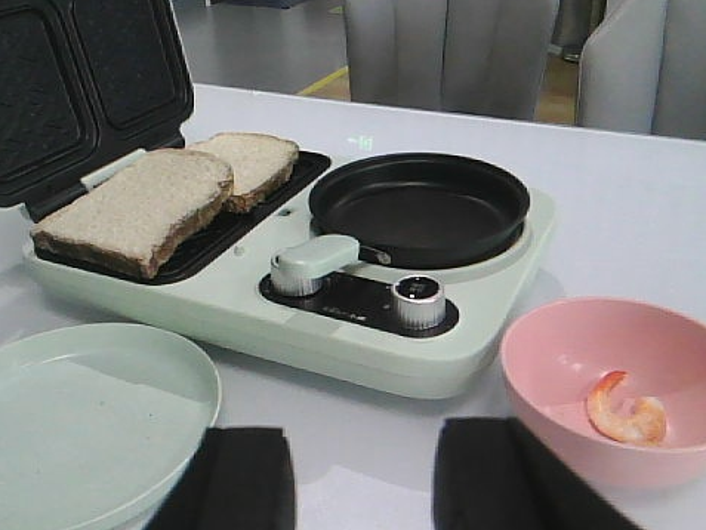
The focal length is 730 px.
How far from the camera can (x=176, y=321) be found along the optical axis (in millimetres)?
485

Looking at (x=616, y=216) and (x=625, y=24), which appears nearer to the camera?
(x=616, y=216)

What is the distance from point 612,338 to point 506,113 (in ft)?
4.498

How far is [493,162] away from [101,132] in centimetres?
40.8

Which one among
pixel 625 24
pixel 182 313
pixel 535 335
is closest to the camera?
pixel 535 335

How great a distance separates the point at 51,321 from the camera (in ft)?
1.816

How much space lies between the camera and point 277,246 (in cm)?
52.3

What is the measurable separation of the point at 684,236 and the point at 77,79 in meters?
0.530

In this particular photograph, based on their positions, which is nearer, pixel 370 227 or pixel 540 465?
pixel 540 465

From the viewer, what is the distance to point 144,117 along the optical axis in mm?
661

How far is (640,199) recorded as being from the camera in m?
0.710

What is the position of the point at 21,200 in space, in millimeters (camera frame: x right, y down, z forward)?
(-247, -48, 546)

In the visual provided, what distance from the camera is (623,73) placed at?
1.210 metres

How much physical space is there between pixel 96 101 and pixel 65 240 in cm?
15.6

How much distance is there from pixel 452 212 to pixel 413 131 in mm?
340

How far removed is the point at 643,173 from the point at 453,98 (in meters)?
1.116

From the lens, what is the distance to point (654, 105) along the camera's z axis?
123.8 centimetres

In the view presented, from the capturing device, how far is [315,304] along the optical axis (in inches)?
17.91

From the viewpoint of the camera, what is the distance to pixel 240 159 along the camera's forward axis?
0.638 m

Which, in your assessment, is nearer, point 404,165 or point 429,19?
point 404,165

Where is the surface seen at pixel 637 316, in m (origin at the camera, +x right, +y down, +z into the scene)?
(0.174, 0.031, 0.450)

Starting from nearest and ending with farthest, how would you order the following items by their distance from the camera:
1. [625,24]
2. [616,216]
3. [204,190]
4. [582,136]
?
[204,190], [616,216], [582,136], [625,24]

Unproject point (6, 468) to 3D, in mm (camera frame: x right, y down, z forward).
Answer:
(-199, 117, 418)
